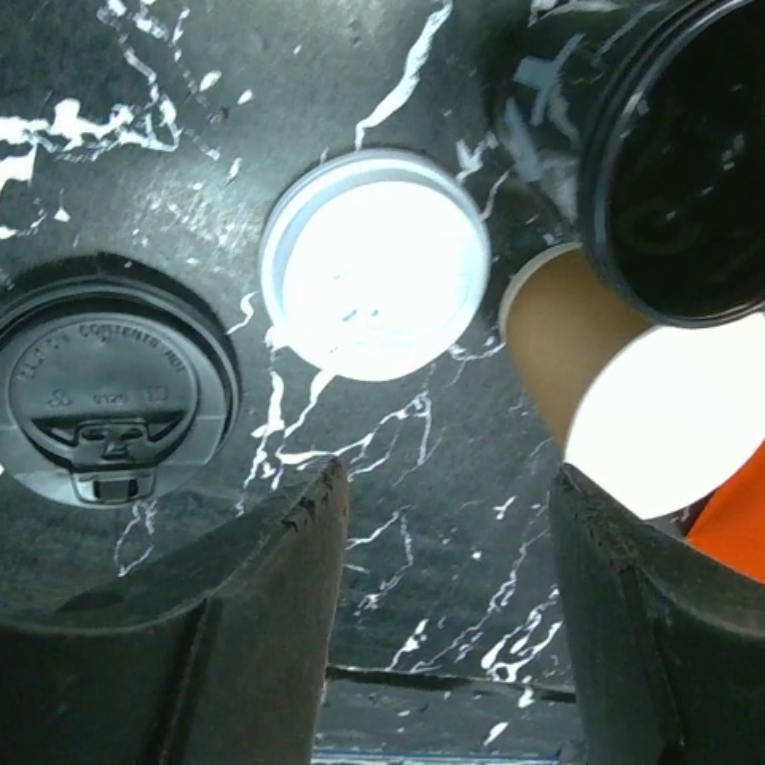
> If the black lid @ column 104, row 378 were moved to the opposite side of the gripper, would it then be to the right of the gripper from the camera's view?
yes
> Sweeping a vertical line from the image's left edge toward its right, would it reach the black lid @ column 104, row 378 before the black cup @ column 690, row 112?
yes
> If the photo is cropped starting at the lower edge, would the black lid @ column 104, row 378 be removed before the black cup @ column 690, row 112?
yes
> Would a small move of the gripper to the camera's right take it farther from the black cup @ column 690, row 112?
no
